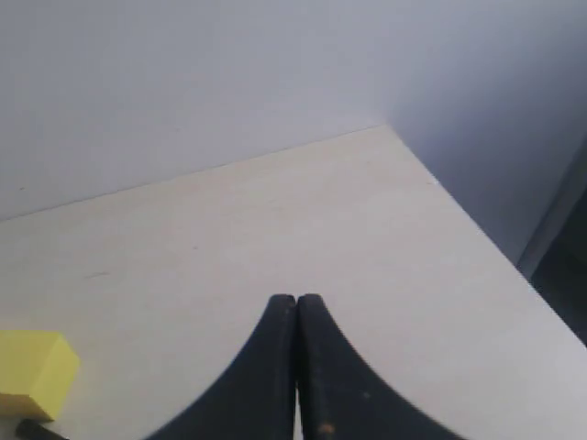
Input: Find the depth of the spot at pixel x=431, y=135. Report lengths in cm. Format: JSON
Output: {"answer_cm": 81.9}
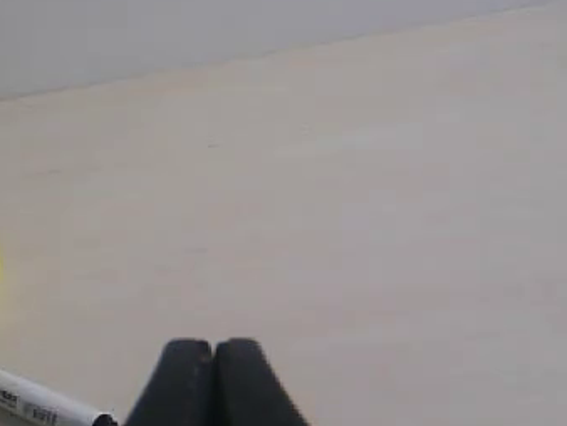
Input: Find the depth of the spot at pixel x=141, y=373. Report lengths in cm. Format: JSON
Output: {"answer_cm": 39.2}
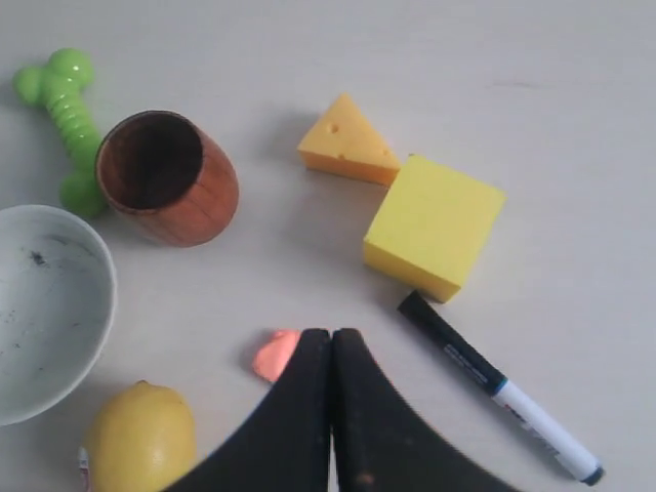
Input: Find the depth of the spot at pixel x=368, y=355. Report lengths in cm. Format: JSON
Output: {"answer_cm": 10.2}
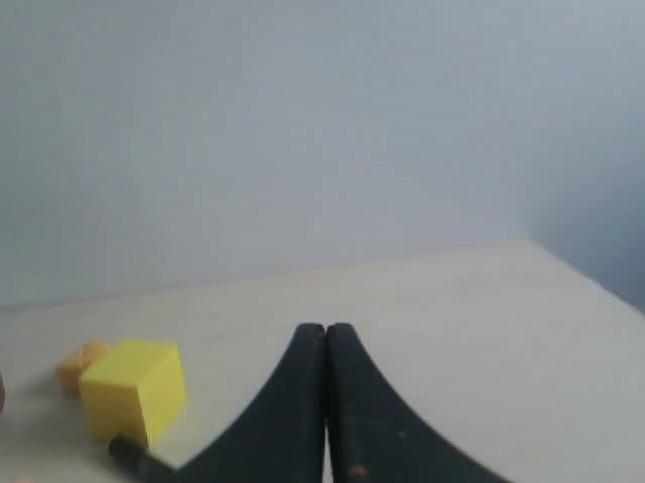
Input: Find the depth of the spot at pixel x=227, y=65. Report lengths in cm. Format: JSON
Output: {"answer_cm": 61.0}
